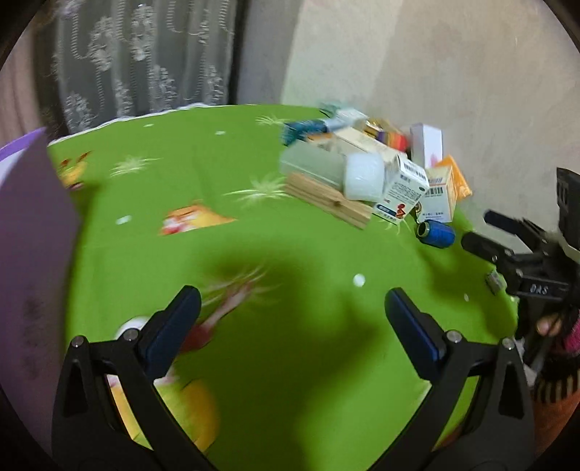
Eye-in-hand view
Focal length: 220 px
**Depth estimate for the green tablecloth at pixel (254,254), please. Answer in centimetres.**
Approx. 18.3 cm

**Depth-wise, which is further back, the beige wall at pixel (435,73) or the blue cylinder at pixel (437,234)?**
The beige wall

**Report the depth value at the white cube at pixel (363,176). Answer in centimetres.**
Approx. 20.9 cm

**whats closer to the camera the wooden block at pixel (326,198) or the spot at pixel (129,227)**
The spot at pixel (129,227)

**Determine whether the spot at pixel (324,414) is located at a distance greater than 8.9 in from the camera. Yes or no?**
No

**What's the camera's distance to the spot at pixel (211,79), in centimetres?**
Approx. 56.6 cm

